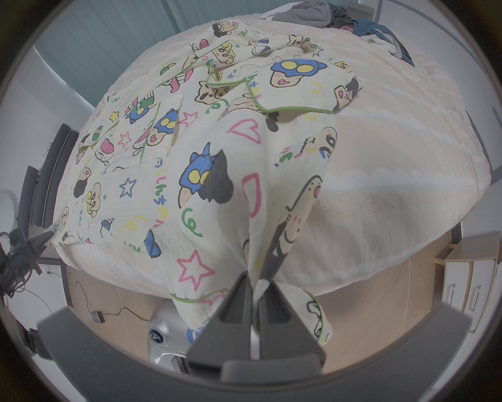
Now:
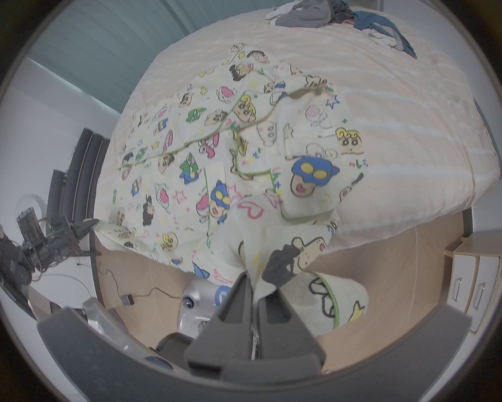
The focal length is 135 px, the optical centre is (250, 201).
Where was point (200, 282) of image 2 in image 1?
[167, 312]
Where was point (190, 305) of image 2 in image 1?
[159, 339]
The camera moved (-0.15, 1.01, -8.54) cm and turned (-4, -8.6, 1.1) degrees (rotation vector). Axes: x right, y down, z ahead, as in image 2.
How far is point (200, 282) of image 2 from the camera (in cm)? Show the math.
Match in image 1: (167, 312)
Lens distortion: too large to triangulate
Estimated depth ≈ 38.1 cm
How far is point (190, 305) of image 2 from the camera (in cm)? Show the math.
Match in image 1: (159, 339)
Lens distortion: too large to triangulate
Estimated depth ≈ 35.1 cm
